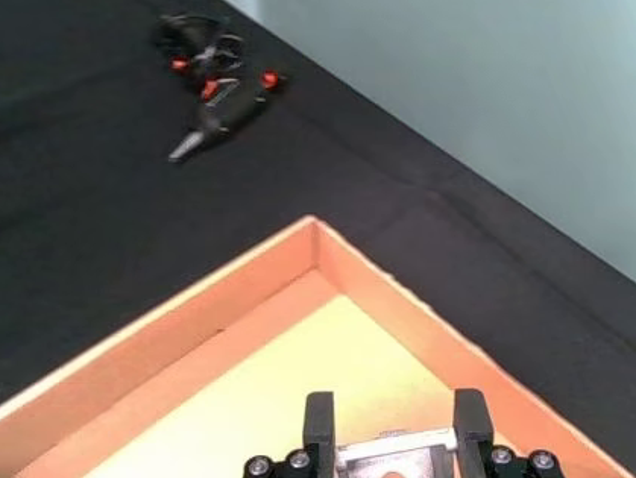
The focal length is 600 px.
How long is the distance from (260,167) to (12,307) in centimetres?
17.2

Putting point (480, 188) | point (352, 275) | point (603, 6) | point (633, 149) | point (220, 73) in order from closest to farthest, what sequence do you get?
point (352, 275)
point (480, 188)
point (220, 73)
point (603, 6)
point (633, 149)

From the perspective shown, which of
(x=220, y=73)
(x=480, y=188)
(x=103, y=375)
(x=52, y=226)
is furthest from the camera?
(x=220, y=73)

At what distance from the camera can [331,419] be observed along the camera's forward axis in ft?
0.503

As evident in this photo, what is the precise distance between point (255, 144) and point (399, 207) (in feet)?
0.377

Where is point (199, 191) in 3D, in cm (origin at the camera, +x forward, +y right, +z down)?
(39.5, -7.7, -3.1)

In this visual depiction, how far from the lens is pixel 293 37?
3.313 feet

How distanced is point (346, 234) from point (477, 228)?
0.083 metres

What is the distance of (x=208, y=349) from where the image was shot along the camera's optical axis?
12.38 inches

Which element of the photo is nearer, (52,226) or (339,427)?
(339,427)

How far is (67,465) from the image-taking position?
275 mm

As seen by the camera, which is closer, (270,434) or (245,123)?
(270,434)

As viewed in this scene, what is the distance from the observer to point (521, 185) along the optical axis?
75.1 centimetres

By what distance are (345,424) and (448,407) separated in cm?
5.2

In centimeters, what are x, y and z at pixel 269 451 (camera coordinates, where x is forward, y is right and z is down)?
(28.1, -2.2, 9.8)

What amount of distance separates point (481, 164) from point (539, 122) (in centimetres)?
12.7

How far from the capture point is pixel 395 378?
1.004ft

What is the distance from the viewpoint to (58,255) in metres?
0.357

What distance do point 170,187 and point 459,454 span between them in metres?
0.292

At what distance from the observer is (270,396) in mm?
298

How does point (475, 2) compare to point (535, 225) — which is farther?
point (475, 2)

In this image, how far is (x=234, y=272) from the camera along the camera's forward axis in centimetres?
30.3

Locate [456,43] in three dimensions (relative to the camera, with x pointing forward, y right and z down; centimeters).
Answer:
(72.1, 17.1, -24.2)
